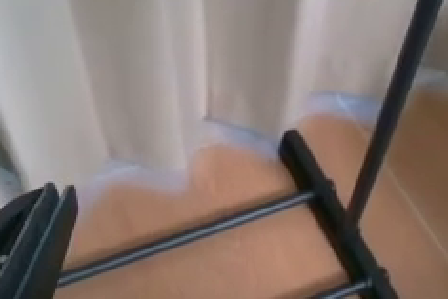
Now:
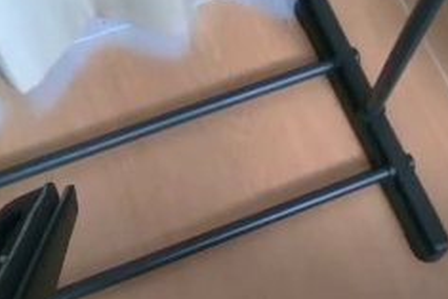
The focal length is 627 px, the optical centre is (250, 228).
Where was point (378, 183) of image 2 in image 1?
[357, 294]
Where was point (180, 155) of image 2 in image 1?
[179, 273]
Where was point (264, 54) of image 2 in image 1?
[252, 188]
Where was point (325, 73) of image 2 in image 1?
[305, 201]
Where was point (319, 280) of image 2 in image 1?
out of view
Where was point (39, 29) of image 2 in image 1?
[61, 165]
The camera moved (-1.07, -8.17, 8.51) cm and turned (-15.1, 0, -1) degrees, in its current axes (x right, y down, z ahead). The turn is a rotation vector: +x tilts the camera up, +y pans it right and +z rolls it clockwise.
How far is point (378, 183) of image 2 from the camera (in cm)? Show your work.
Match in image 1: (357, 294)
Lens distortion: small
With the camera's turn undone = (357, 294) rotated by (15.1, 0, 1) degrees = (358, 130)
Shift in y = 130 - 183 = -53 px
Pixels from centre = 130 - 228 = -98 px
Depth = (focal length × move down - pixels from centre × move ahead) / shift = (627 × (-8.17) - (-98) × 8.51) / (-53) = (-5122.59 - (-833.98)) / (-53) = -4288.61 / (-53) = 80.9 cm
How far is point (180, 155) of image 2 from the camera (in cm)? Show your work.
Match in image 1: (179, 273)
Lens distortion: small
With the camera's turn undone = (179, 273) rotated by (15.1, 0, 1) degrees = (179, 105)
Shift in y = 105 - 155 = -50 px
Pixels from centre = 105 - 228 = -123 px
Depth = (focal length × move down - pixels from centre × move ahead) / shift = (627 × (-8.17) - (-123) × 8.51) / (-50) = (-5122.59 - (-1046.73)) / (-50) = -4075.86 / (-50) = 81.5 cm
